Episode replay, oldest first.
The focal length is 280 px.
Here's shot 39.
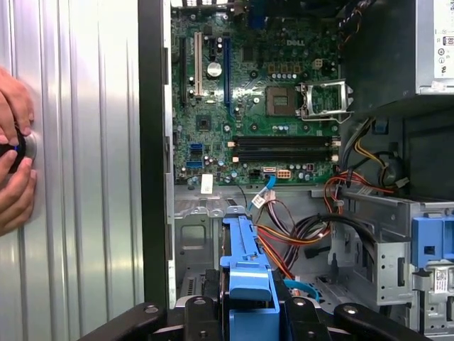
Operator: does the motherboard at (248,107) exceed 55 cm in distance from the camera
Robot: Nope.
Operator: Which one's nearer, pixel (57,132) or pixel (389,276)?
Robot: Pixel (389,276).
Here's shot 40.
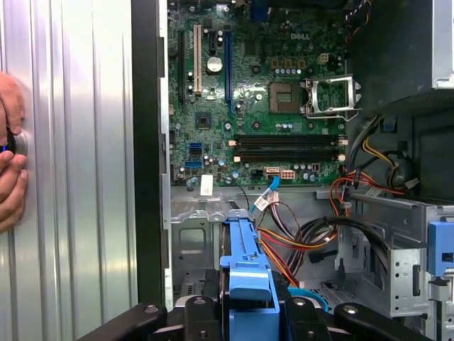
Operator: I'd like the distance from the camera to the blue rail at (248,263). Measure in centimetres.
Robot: 13.3 cm.
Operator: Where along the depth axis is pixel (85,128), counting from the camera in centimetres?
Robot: 38.0 cm.
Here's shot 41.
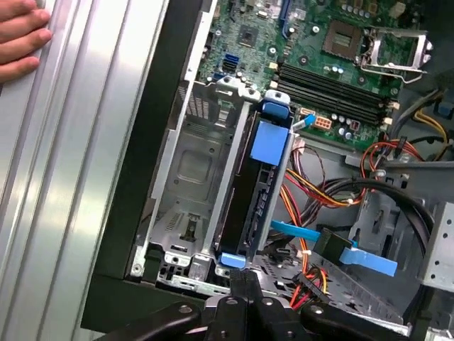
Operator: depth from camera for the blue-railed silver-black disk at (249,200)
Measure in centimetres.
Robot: 19.5 cm.
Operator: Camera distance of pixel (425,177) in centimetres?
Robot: 26.4 cm.
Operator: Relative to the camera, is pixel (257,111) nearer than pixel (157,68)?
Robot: Nope.
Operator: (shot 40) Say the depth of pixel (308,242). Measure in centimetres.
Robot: 34.5 cm.
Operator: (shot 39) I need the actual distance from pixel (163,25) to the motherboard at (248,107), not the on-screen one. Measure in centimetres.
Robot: 18.4 cm.
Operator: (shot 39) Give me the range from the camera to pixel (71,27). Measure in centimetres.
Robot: 39.2 cm.
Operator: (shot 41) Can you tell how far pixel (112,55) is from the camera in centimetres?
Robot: 33.4 cm.
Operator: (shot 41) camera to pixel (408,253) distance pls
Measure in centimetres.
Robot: 25.7 cm.
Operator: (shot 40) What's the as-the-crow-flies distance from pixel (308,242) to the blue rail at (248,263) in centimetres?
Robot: 23.5 cm.
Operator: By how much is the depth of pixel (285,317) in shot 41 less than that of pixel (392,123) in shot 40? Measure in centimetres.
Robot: 30.4 cm.
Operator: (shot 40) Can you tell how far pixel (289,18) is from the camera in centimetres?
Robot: 37.9 cm.
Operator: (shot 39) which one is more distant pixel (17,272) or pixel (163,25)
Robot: Pixel (17,272).
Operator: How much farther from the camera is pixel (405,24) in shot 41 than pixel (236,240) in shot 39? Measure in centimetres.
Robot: 16.4 cm.
